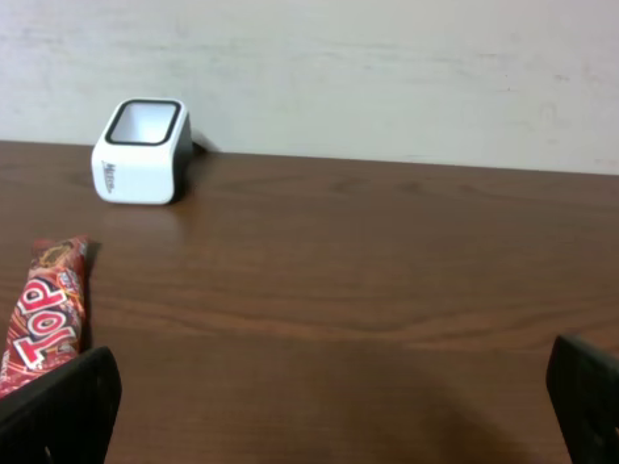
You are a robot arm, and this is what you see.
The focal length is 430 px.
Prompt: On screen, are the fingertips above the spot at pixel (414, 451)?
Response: Yes

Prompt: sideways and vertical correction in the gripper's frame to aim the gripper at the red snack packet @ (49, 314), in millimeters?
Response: 198 mm left / 113 mm down

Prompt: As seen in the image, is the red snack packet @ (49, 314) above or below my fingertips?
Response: Above

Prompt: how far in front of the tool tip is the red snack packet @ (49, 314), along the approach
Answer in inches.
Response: About 6.9 in

